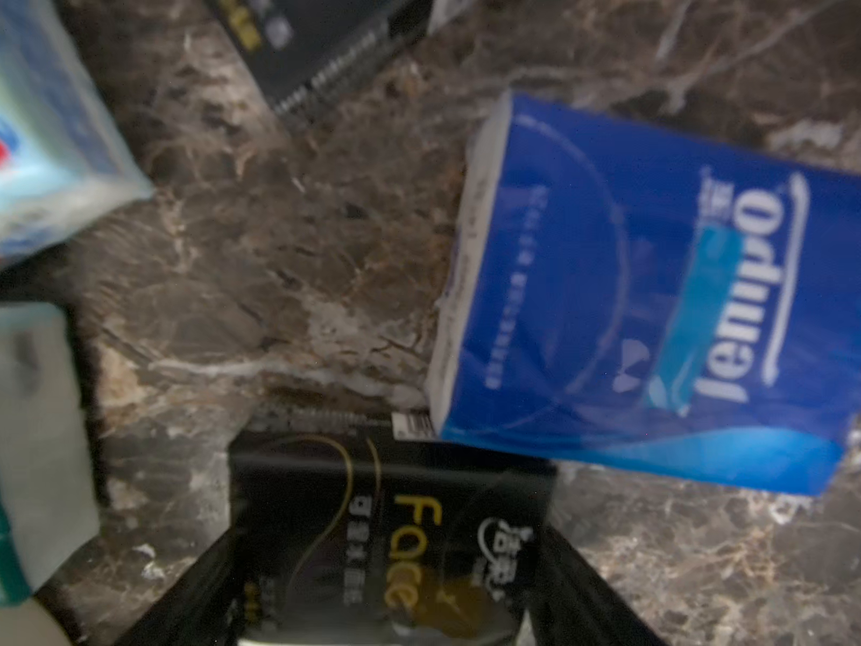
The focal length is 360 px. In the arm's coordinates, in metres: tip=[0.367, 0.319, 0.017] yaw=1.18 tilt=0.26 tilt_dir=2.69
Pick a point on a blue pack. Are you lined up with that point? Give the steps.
Blue pack: pixel (672, 321)
Spot straight below the gripper: (387, 537)
Gap right in the image ≈ 0.044 m
Gap up in the image ≈ 0.058 m
Image right, in the arm's axes = (cos(yaw), sin(yaw)) = (cos(1.18), sin(1.18)) = (0.381, 0.925)
Image up, in the arm's axes = (-sin(yaw), cos(yaw)) = (-0.925, 0.381)
Move = gap right × image right + gap up × image up = 0.044 × (0.381, 0.925) + 0.058 × (-0.925, 0.381) = (-0.037, 0.063) m
Goal = tip + move = (0.367, 0.319) + (-0.037, 0.063) = (0.330, 0.382) m
Length of the move = √((-0.037)² + 0.063²) = 0.073 m
Lined up (within 0.02 m)? 0.073 ≥ 0.02, so no
